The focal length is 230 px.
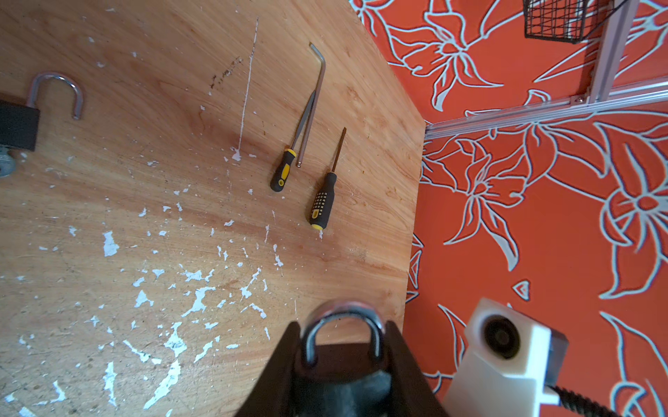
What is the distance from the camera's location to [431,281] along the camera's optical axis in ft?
2.285

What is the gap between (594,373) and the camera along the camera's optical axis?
0.459 metres

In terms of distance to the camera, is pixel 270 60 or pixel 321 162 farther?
pixel 321 162

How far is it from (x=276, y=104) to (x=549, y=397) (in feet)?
1.198

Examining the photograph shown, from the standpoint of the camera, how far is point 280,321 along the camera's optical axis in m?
0.335

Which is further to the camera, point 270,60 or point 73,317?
point 270,60

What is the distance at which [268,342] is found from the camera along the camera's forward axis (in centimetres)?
31.9

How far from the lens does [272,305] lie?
324 mm

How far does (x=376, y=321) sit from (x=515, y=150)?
76.7 cm

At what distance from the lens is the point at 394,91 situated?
600 millimetres

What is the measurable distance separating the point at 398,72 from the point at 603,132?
1.639 ft

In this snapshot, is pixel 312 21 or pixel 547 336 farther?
pixel 312 21

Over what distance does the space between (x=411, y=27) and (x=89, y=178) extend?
584 mm

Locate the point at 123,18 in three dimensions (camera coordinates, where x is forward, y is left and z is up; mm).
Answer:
(208, 193, 152)

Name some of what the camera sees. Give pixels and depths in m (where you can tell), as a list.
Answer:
- black padlock [343,357]: 0.075 m
- silver shackle [343,312]
- hex key [315,101]: 0.383 m

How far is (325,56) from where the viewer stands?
405 millimetres

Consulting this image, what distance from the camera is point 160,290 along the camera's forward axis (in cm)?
22.8

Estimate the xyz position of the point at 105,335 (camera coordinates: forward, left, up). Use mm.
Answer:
(200, 200, -108)
